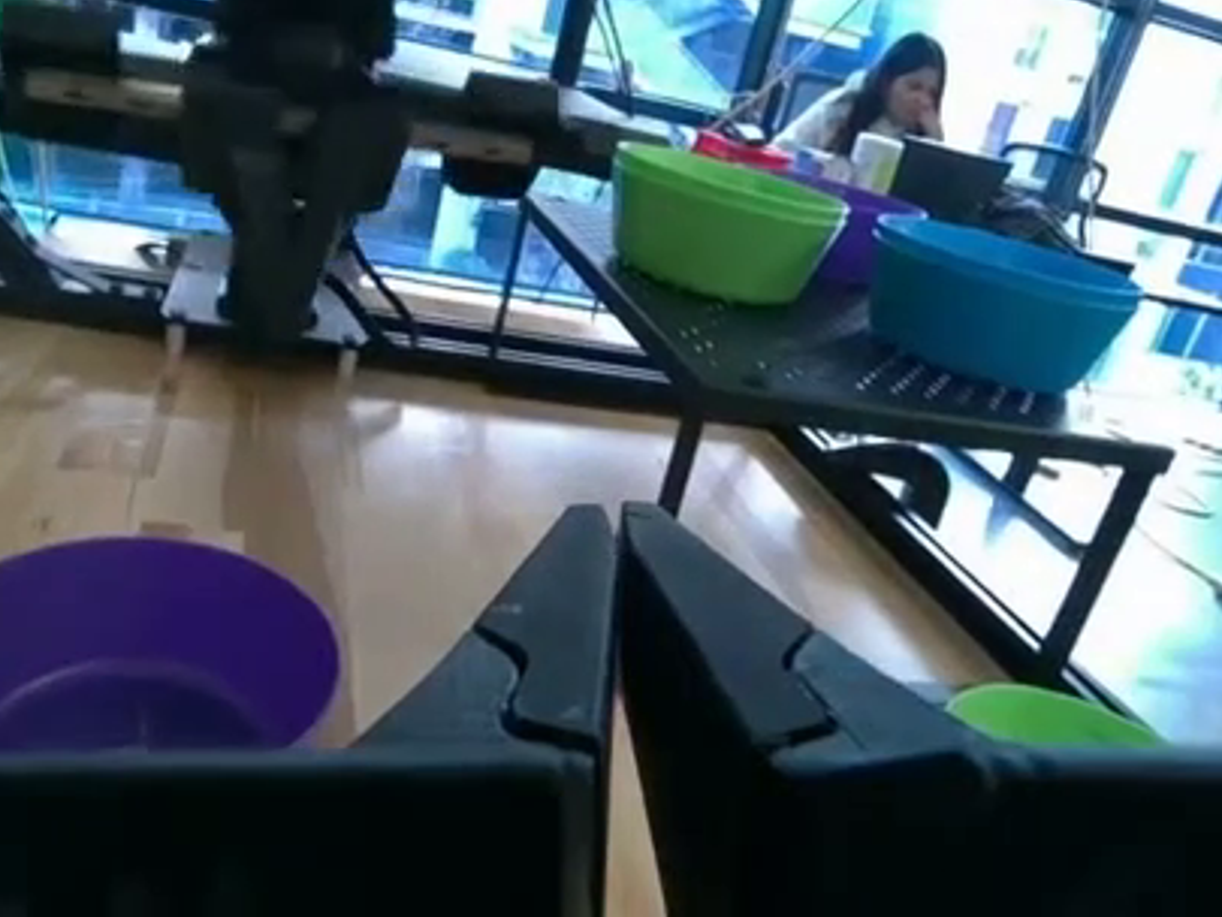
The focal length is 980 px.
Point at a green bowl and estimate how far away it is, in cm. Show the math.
Location: (734, 248)
Opposite edges: (616, 218), (821, 258)
Size in the image = √((821 − 616)² + (258 − 218)²) = 209 px
Real size ≈ 9.9 cm
Distance from the camera = focal length × real size ÷ size in the image = 980 × 9.9 ÷ 209 = 46.4 cm
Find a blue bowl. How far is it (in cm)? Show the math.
Location: (1015, 327)
Opposite edges: (987, 379), (1010, 264)
Size in the image = √((1010 − 987)² + (379 − 264)²) = 117 px
Real size ≈ 5.2 cm
Distance from the camera = focal length × real size ÷ size in the image = 980 × 5.2 ÷ 117 = 43.6 cm
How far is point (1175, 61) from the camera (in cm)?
386.7
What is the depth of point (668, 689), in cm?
7.7
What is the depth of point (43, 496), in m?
0.432
